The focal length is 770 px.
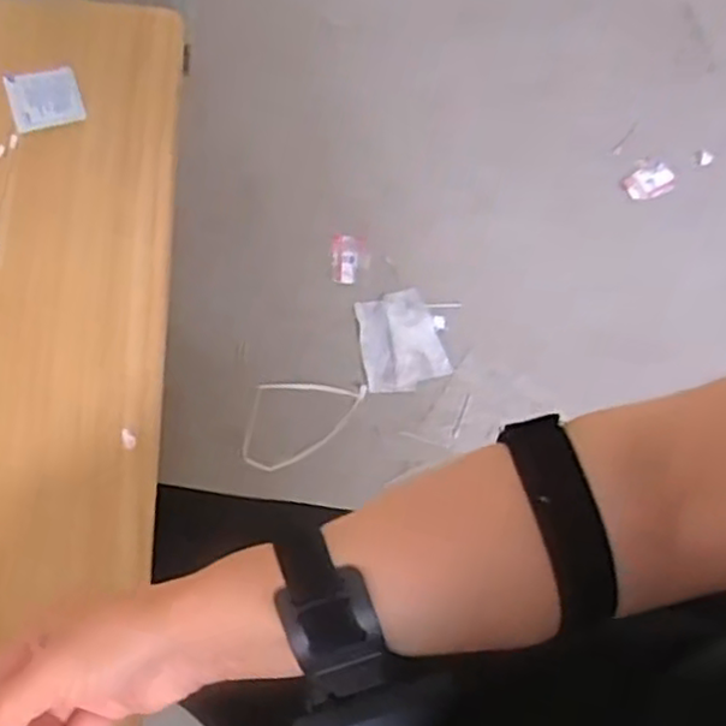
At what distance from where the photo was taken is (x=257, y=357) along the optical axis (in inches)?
43.48

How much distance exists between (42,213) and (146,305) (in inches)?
3.89

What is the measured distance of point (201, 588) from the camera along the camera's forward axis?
29.7 centimetres

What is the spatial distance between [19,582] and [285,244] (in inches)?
35.62

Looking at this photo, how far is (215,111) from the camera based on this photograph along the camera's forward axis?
1.316 m

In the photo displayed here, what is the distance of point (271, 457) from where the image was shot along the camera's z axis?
1038 mm

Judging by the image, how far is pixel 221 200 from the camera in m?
1.237

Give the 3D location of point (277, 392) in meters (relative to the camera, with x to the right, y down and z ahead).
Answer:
(-0.126, 0.047, 1.088)

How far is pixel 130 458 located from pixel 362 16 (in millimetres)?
1272

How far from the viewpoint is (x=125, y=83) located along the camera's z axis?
23.54 inches

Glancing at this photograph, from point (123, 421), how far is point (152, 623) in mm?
192

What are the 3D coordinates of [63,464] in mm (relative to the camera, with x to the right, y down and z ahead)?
(-177, 58, 429)

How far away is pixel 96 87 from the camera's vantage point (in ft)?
1.916

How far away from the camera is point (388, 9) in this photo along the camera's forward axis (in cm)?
156.7

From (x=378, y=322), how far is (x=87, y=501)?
80.5 cm

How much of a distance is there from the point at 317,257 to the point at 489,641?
980mm

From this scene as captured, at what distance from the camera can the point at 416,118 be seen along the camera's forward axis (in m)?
1.434

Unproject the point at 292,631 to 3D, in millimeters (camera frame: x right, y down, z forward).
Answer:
(-28, 107, 294)
